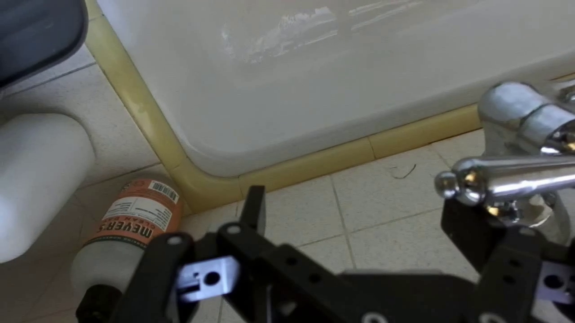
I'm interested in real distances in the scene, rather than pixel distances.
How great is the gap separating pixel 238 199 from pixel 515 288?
313 mm

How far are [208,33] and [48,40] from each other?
0.448 ft

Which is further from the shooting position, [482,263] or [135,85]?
[135,85]

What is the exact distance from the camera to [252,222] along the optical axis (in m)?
0.125

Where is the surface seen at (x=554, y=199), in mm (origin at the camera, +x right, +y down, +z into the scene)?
(171, 24, 213)

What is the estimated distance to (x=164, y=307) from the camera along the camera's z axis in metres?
0.081

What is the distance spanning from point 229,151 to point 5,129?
19.5 cm

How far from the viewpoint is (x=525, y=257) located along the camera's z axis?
0.305 feet

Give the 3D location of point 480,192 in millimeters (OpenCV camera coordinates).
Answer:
(71, 11, 123)

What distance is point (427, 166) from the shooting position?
12.46 inches

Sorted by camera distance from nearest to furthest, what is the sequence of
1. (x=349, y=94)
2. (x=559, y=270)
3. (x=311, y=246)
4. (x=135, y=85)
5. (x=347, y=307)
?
1. (x=347, y=307)
2. (x=559, y=270)
3. (x=311, y=246)
4. (x=135, y=85)
5. (x=349, y=94)

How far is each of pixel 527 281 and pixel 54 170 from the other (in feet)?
1.017

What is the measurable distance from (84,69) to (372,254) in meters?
0.290

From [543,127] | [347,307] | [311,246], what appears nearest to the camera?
[347,307]

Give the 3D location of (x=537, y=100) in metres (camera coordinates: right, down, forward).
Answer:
(0.127, -0.032, 0.170)

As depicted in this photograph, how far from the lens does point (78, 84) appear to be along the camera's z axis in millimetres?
296

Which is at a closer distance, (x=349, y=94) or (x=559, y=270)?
(x=559, y=270)

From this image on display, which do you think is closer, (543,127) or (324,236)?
(543,127)

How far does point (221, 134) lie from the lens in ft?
1.219

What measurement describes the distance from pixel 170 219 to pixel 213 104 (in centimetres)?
13.2

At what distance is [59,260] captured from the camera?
387 millimetres

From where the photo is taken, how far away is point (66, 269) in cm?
36.8

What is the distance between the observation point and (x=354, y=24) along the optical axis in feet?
1.082
